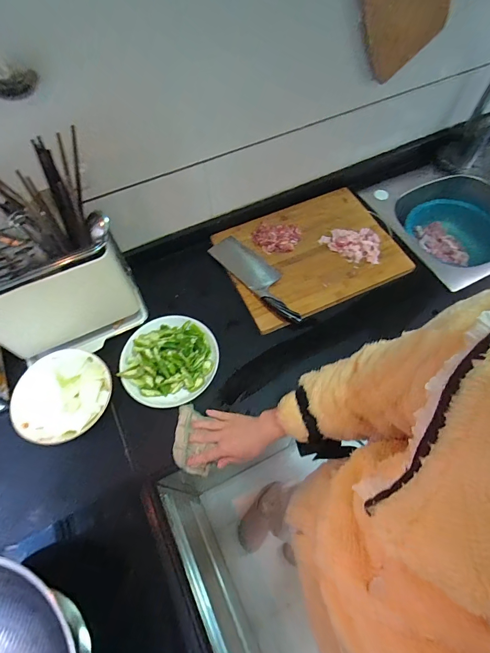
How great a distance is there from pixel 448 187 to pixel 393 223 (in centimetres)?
20.2

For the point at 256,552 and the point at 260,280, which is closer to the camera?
the point at 260,280

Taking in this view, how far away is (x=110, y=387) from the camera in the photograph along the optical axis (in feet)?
2.153

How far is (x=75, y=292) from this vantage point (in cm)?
63.1

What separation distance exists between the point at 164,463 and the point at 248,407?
0.622 feet

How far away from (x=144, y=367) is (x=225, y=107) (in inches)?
32.73

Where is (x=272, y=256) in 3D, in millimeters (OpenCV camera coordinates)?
(66, -169, 827)

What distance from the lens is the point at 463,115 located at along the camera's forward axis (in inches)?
39.17

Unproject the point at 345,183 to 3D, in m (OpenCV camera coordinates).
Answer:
(0.271, -0.387, 0.929)

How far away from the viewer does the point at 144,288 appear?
79.4 cm

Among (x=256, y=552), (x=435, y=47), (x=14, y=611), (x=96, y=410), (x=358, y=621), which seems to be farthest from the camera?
(x=256, y=552)

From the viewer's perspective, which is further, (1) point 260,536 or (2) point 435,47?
(1) point 260,536

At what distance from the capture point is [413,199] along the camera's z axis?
978 millimetres

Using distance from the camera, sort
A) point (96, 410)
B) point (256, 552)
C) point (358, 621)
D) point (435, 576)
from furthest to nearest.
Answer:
1. point (256, 552)
2. point (96, 410)
3. point (358, 621)
4. point (435, 576)

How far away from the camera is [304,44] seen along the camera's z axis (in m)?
0.742

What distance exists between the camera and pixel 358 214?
891mm

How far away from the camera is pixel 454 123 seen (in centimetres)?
101.2

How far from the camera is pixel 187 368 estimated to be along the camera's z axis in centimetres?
68.8

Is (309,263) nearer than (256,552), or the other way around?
(309,263)

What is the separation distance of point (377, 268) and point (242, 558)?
3.587 feet

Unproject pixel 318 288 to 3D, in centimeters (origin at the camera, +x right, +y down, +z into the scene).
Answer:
(16.6, -8.7, 78.0)

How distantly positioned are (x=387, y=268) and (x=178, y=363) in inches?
20.51

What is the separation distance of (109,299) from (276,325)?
0.348 metres
